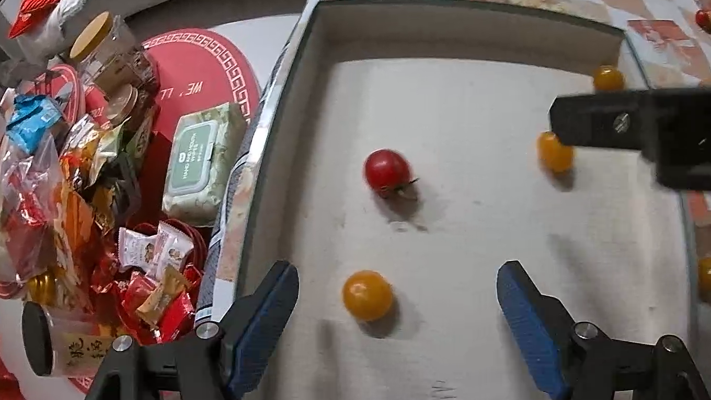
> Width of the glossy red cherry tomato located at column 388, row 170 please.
Approximately 0.8in.
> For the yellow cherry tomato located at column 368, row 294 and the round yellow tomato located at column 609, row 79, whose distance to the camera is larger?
The round yellow tomato.
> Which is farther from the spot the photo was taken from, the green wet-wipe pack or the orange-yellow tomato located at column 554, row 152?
The green wet-wipe pack.
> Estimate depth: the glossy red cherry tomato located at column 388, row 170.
Approximately 5.6in.
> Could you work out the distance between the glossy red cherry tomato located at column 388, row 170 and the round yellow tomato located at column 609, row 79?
Approximately 5.9in.
